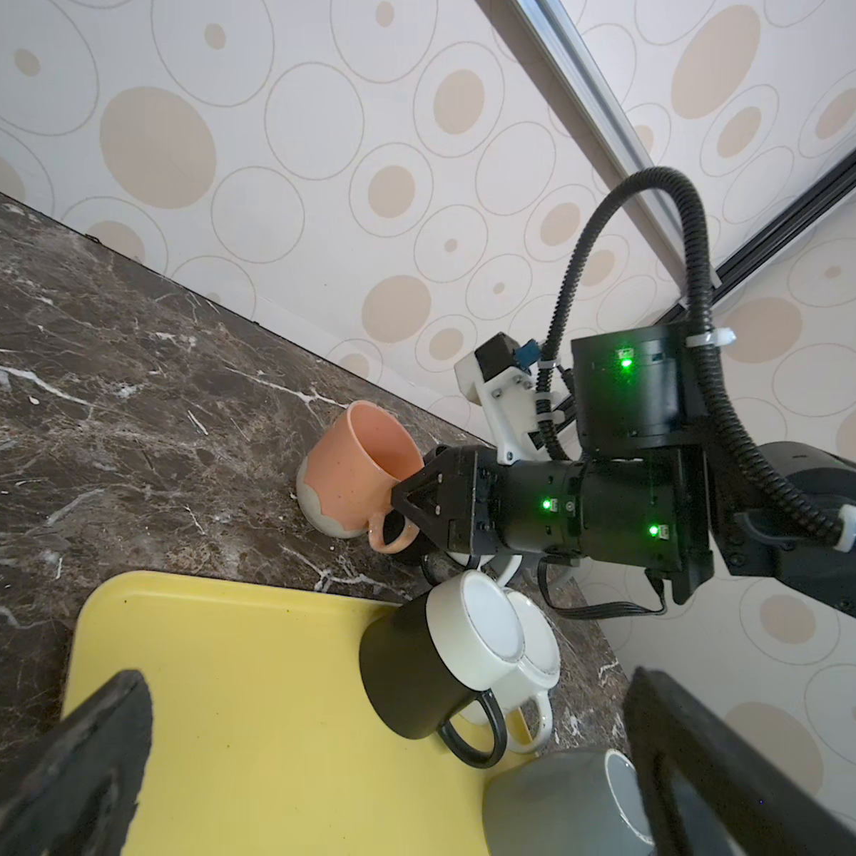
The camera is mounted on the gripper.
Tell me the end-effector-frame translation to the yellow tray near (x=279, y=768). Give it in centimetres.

Left by 6.3 centimetres, down by 20.7 centimetres, forward by 10.9 centimetres

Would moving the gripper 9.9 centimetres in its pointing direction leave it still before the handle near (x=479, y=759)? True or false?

True

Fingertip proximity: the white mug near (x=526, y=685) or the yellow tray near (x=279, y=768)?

The yellow tray

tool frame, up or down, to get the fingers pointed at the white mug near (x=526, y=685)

Down

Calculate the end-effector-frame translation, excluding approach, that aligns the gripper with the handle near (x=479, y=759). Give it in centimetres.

Right by 6.8 centimetres, down by 27.2 centimetres

